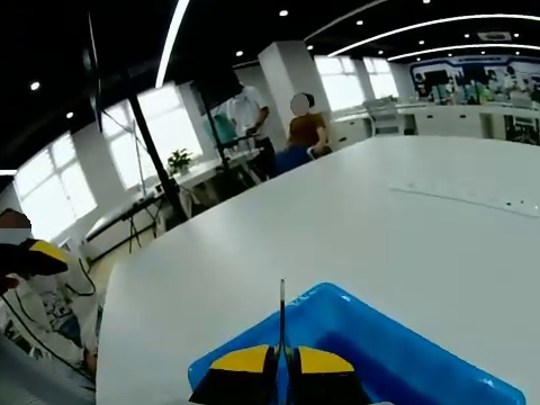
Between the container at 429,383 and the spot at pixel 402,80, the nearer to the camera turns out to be the container at 429,383.
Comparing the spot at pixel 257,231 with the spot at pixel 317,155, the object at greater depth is the spot at pixel 317,155.
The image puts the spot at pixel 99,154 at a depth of 3.48 m.
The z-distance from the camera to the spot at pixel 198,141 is 4.36 m.
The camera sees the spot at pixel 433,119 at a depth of 1.98 m.
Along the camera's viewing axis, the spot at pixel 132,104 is 0.72 m out.
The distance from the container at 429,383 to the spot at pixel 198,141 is 4.71 m.
